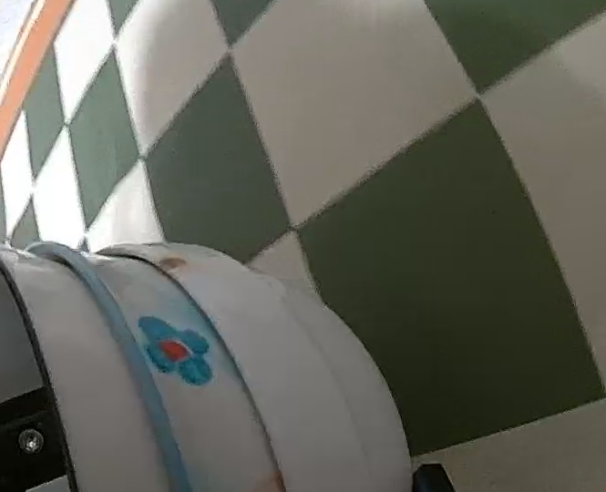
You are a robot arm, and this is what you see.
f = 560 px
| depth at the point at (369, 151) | 6.2 in |
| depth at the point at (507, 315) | 5.0 in |
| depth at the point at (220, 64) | 8.1 in |
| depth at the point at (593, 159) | 4.4 in |
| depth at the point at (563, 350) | 4.6 in |
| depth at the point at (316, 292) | 6.8 in |
